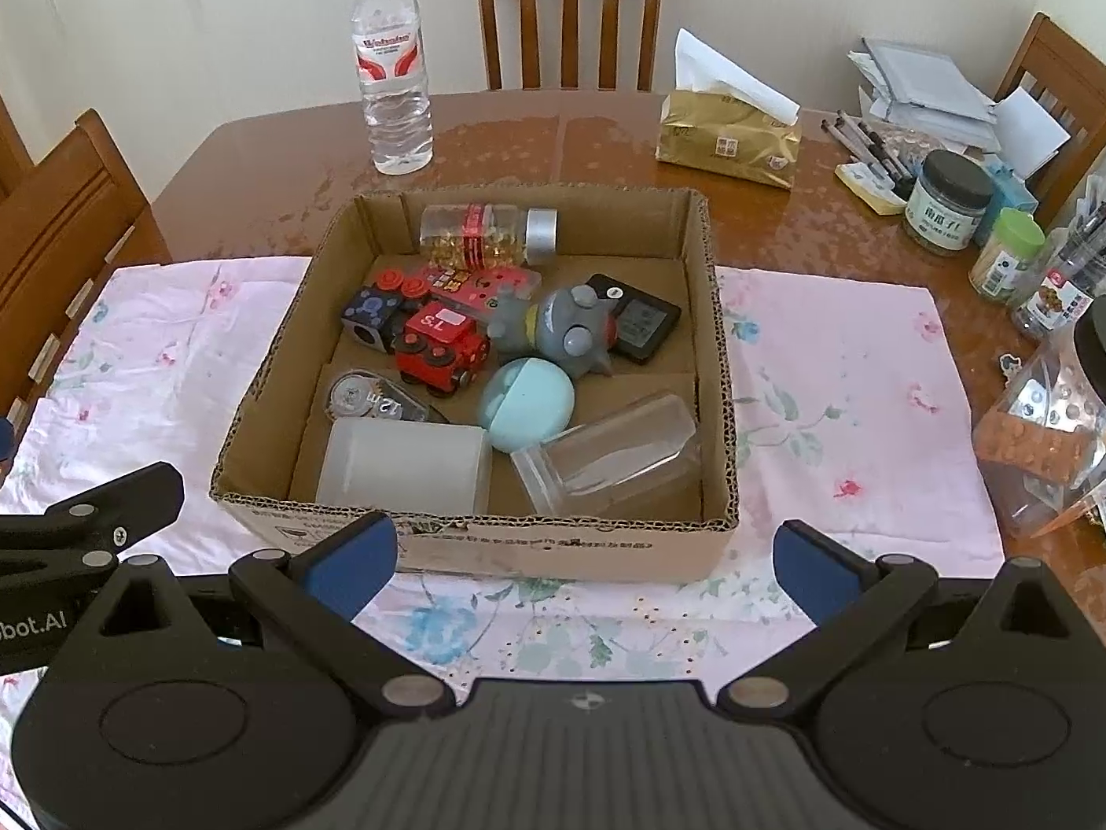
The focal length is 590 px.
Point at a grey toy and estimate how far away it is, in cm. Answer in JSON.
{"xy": [569, 326], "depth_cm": 32.9}
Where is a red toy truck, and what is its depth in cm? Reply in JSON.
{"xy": [442, 348], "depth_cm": 33.4}
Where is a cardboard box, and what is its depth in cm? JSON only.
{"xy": [648, 237], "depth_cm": 41.6}
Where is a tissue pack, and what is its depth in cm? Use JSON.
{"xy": [722, 134], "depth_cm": 48.3}
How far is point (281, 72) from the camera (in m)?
1.147
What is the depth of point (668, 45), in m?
1.136
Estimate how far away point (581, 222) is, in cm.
40.8
